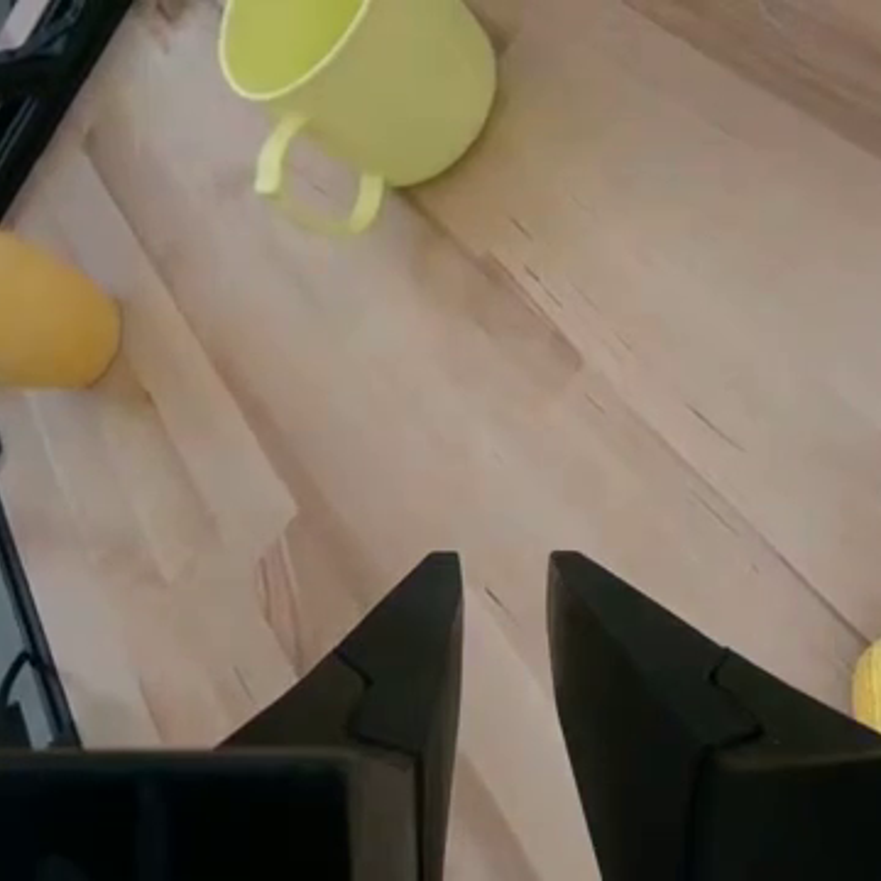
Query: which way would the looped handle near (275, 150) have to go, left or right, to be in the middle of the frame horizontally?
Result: right
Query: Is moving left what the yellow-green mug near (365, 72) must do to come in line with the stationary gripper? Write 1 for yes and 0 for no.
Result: 0
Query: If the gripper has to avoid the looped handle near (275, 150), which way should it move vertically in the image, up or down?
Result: down
